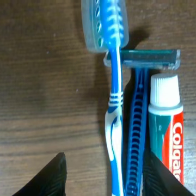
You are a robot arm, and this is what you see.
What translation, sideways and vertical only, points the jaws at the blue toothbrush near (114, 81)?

Right 0.4 inches, up 1.4 inches

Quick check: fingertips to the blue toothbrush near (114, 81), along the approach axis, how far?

1.1 inches

